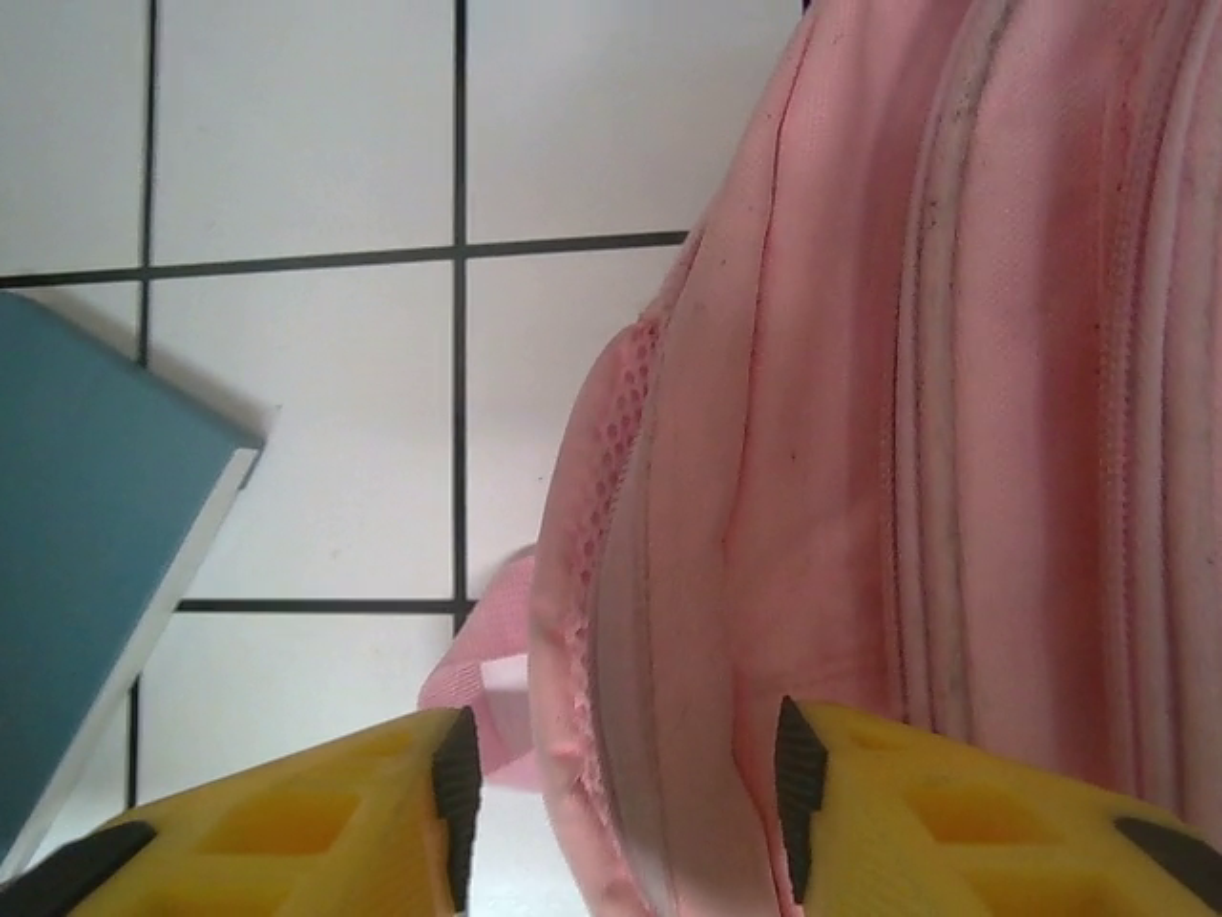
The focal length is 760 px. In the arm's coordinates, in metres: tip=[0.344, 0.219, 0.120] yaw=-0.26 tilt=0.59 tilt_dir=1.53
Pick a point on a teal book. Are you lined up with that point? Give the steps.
Teal book: at (125, 476)
Spot straight below the gripper: (682, 642)
Gap right in the image ≈ -0.152 m
Gap up in the image ≈ 0.046 m
Image right, in the arm's axes = (cos(yaw), sin(yaw)) = (cos(-0.26), sin(-0.26)) = (0.966, -0.257)
Image up, in the arm's axes = (-sin(yaw), cos(yaw)) = (0.257, 0.966)
Move = gap right × image right + gap up × image up = -0.152 × (0.966, -0.257) + 0.046 × (0.257, 0.966) = (-0.135, 0.083) m
New position = tip + move = (0.344, 0.219) + (-0.135, 0.083) = (0.209, 0.302) m
Length of the move = √((-0.135)² + 0.083²) = 0.158 m
Lined up (within 0.02 m)? 0.158 ≥ 0.02, so no
